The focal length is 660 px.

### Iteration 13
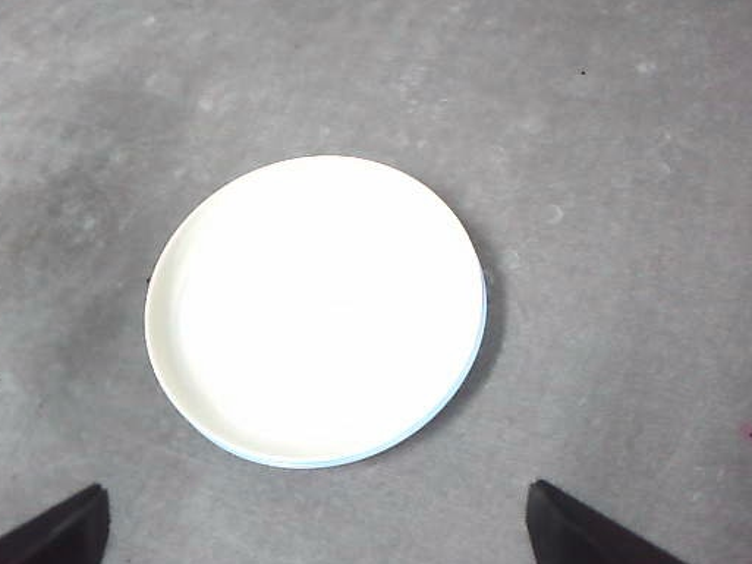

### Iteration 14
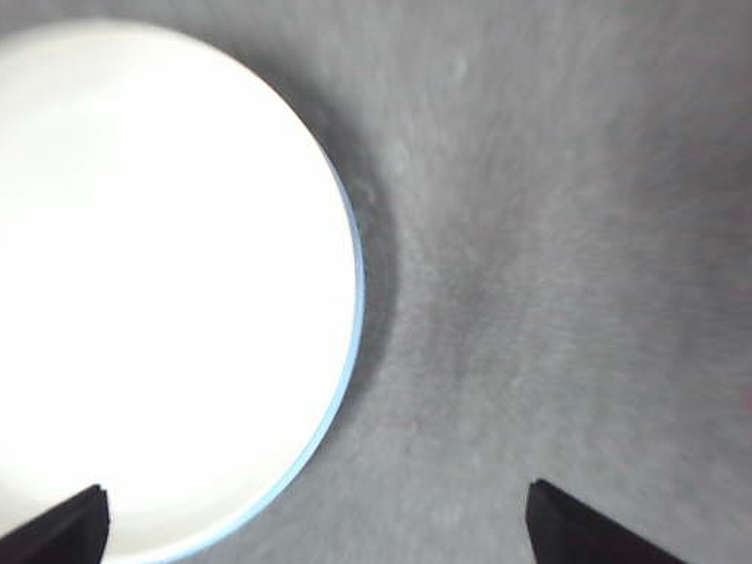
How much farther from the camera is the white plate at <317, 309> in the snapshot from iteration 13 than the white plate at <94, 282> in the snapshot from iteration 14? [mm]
142 millimetres.

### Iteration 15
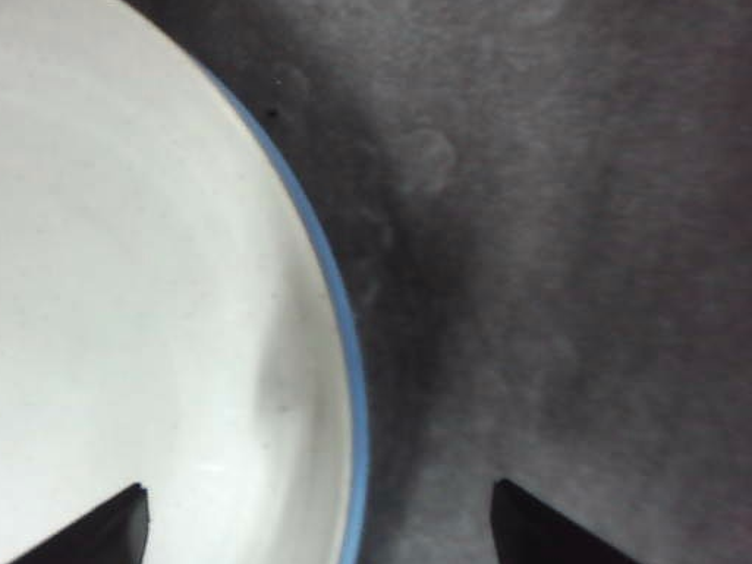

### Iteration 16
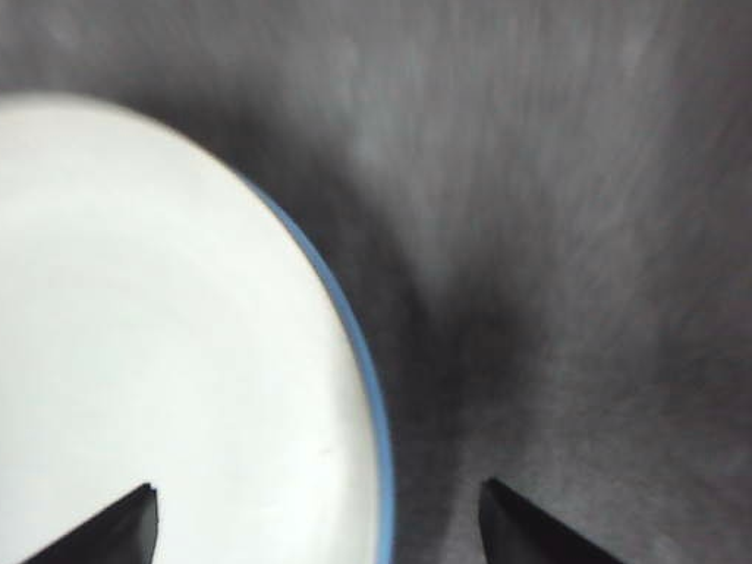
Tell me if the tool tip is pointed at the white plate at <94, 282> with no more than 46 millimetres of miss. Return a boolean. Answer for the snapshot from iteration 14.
False
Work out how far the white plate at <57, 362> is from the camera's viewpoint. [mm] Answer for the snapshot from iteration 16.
Roughly 210 millimetres.
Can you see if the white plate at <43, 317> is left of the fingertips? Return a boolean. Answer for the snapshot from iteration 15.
True
